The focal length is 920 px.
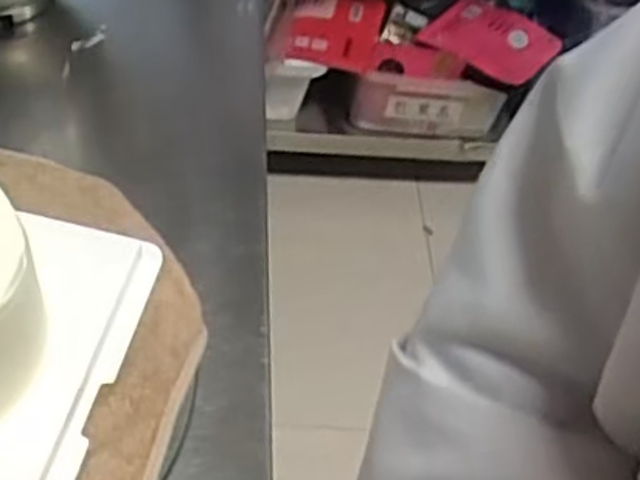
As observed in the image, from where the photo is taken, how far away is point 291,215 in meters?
1.742

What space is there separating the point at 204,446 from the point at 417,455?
242 mm

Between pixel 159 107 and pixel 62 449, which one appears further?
pixel 159 107

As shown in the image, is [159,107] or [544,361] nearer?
[544,361]

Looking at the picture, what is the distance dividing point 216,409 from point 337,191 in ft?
4.012

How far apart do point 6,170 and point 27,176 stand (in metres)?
0.014

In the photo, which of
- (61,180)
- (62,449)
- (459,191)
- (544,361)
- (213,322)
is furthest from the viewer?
(459,191)

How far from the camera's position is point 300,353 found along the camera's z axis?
60.17 inches

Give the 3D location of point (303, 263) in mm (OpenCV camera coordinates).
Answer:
(-32, 42, 1674)

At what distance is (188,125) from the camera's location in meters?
0.787

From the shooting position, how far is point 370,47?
5.321ft

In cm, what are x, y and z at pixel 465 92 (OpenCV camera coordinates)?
(24.4, -25.5, 164.2)

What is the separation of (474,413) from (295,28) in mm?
1337

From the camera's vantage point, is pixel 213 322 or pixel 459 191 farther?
pixel 459 191

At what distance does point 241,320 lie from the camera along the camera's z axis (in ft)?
2.145

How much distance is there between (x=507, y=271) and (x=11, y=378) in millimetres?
239

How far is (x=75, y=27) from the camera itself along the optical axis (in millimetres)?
883

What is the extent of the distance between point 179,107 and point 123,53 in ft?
0.324

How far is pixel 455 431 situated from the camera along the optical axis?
36.7cm

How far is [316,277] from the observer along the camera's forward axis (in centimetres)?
166.5

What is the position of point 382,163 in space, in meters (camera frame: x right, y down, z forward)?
(0.116, -0.146, 1.800)

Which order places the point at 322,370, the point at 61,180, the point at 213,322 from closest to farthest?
the point at 61,180
the point at 213,322
the point at 322,370

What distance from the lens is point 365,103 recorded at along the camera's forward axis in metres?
1.649
